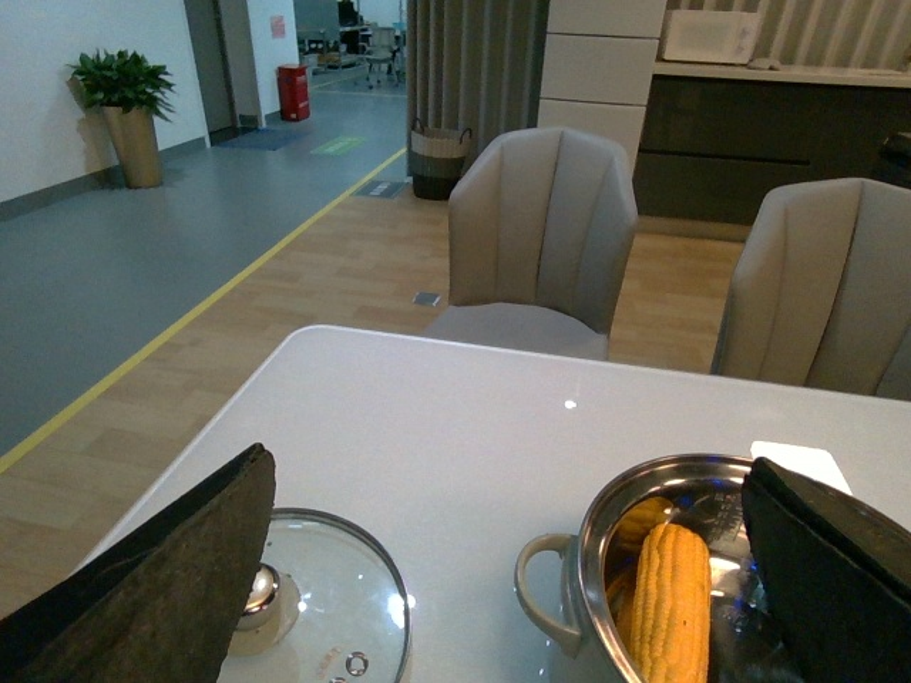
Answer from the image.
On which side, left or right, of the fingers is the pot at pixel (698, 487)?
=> right
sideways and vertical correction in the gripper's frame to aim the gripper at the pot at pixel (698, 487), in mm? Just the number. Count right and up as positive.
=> 170, -225
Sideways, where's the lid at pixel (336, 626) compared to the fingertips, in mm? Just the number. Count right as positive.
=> -100
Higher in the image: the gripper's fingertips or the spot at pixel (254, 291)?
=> the spot at pixel (254, 291)
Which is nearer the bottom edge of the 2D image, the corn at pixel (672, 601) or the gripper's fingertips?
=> the corn at pixel (672, 601)
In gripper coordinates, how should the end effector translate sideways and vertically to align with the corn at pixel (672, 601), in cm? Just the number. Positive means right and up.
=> 12.8, -24.3
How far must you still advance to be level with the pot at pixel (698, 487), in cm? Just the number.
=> 23.1
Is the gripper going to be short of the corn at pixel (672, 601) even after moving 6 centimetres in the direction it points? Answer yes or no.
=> yes
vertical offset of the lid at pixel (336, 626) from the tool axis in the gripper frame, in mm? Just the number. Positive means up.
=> -337
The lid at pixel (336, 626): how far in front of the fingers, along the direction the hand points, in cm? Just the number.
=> 19.6
